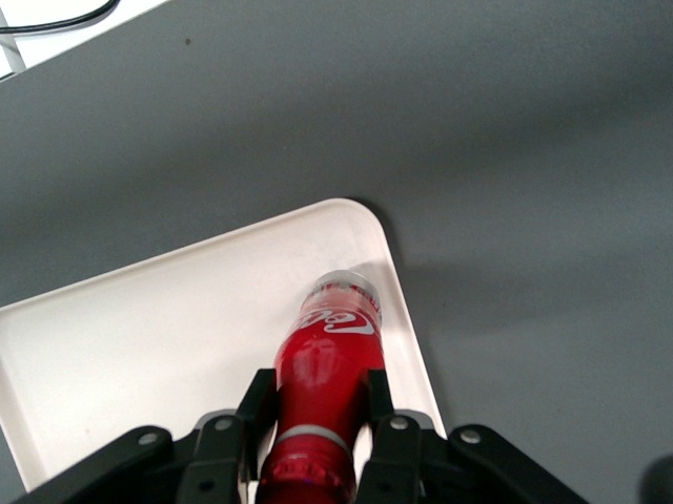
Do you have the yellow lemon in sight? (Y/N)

N

Where in the image do you see the tray, and how far from the camera (in cm)? Don't guess: give "None" if it isn't shown.

column 147, row 347, 33.2 centimetres

Point to the bottle. Don't guess: give "None" if it isn't shown.

column 325, row 362

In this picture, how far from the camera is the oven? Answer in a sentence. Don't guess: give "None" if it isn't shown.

None

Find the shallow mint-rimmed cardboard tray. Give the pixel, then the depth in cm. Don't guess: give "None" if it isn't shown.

None

